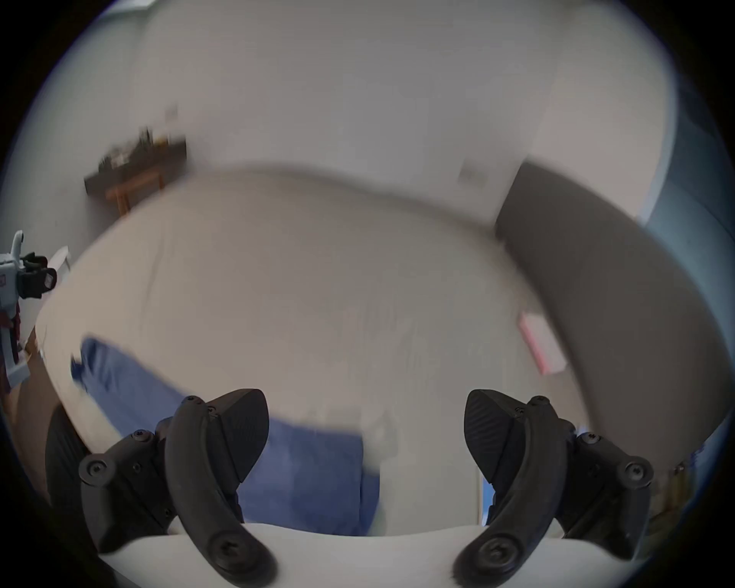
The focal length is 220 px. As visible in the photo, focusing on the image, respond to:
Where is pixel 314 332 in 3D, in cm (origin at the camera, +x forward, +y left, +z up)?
(45.5, 11.5, -8.1)

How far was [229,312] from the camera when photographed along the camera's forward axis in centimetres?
43.2

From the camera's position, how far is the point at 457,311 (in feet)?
1.967

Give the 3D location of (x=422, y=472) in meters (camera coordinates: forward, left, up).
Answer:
(0.285, -0.094, -0.306)

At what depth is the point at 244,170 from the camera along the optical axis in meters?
1.153

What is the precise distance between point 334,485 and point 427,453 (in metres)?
0.171

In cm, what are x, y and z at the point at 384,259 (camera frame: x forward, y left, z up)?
(70.5, -5.7, 11.5)

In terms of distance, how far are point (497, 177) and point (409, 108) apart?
2.165 ft

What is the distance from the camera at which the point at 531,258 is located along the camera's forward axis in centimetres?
82.6

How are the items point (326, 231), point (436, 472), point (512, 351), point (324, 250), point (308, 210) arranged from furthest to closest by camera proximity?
point (308, 210)
point (326, 231)
point (324, 250)
point (512, 351)
point (436, 472)

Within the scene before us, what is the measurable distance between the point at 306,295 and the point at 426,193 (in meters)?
1.031

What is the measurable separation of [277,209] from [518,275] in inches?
44.62

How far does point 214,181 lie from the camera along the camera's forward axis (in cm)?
99.9

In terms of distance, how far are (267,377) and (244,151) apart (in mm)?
1428

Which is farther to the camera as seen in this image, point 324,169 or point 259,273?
point 324,169

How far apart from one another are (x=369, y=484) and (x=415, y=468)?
0.084 m

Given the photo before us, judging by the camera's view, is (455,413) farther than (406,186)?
No

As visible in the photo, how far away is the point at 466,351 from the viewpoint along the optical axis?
0.497m

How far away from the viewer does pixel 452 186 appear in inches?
44.61

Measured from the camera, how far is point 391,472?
279 mm

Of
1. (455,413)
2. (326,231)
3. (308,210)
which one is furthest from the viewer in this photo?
(308,210)

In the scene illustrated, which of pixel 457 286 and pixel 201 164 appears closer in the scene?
pixel 457 286

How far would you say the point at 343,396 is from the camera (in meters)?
0.369
